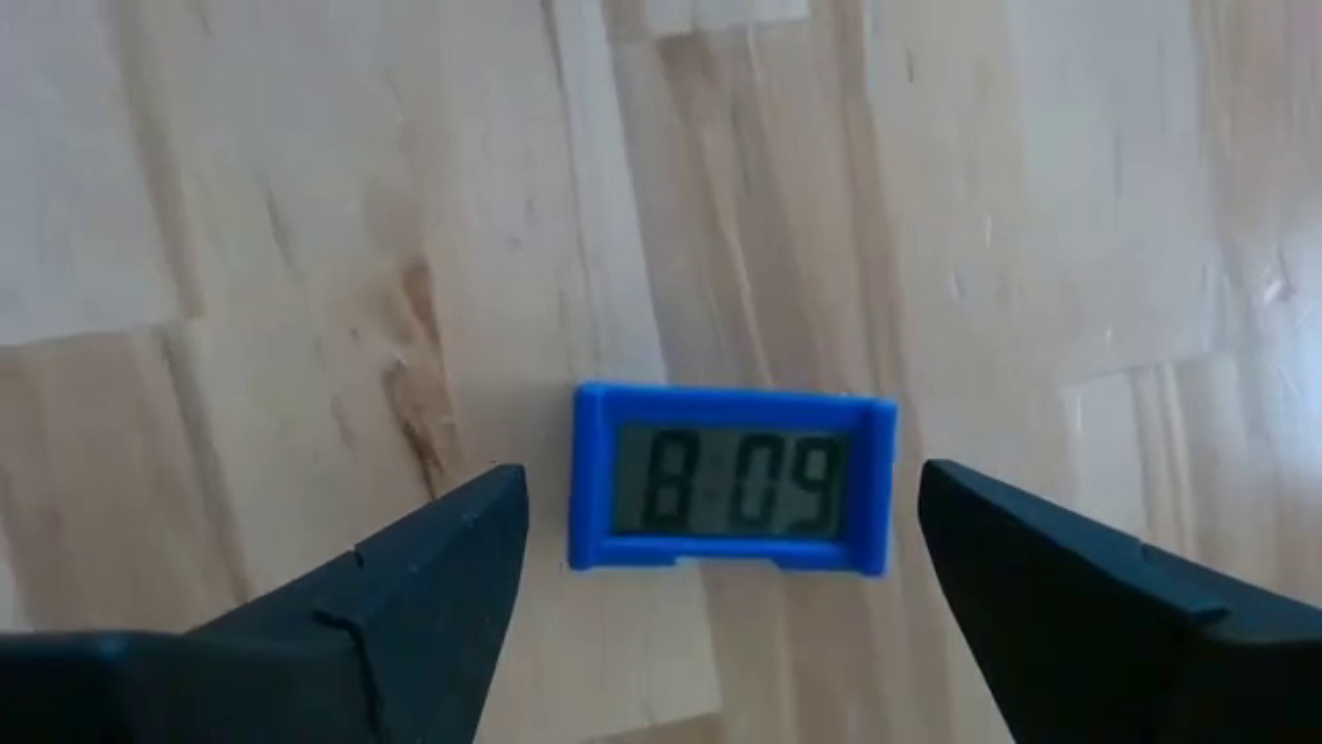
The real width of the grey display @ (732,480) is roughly 32 mm.
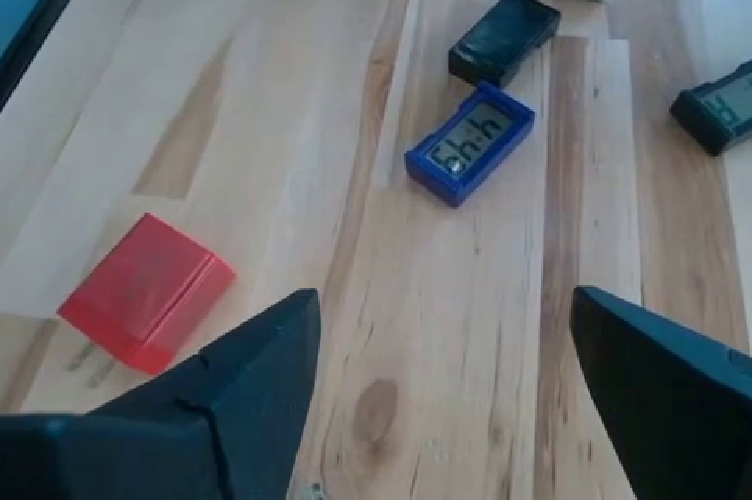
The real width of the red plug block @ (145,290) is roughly 49 mm.
